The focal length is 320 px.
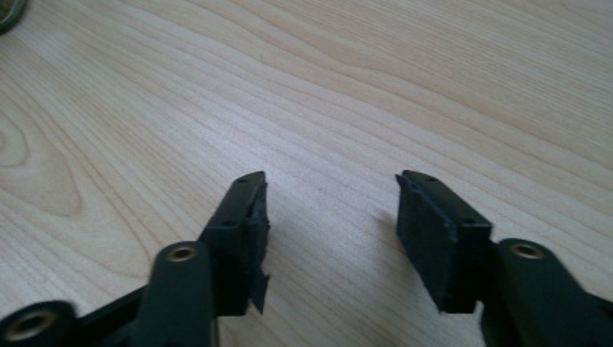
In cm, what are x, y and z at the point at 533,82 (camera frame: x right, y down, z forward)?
(11.7, -4.7, 16.2)

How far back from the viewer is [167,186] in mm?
124

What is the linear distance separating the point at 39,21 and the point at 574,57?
0.296 m

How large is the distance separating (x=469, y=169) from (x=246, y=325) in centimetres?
10.7

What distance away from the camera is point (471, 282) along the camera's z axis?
70mm

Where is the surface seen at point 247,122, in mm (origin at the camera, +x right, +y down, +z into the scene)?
(-26, -23, 142)

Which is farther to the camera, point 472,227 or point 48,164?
point 48,164

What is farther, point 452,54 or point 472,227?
point 452,54

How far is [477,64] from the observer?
0.167 metres

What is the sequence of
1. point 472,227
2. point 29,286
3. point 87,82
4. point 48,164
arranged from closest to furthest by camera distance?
point 472,227 < point 29,286 < point 48,164 < point 87,82

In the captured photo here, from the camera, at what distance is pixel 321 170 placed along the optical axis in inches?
5.13

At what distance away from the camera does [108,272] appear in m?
0.107

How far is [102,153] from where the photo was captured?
0.430ft

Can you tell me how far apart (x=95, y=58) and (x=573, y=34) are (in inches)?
10.43

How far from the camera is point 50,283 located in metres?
0.104

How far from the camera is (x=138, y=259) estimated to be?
0.358ft

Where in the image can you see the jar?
(7, 13)

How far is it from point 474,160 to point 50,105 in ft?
0.630
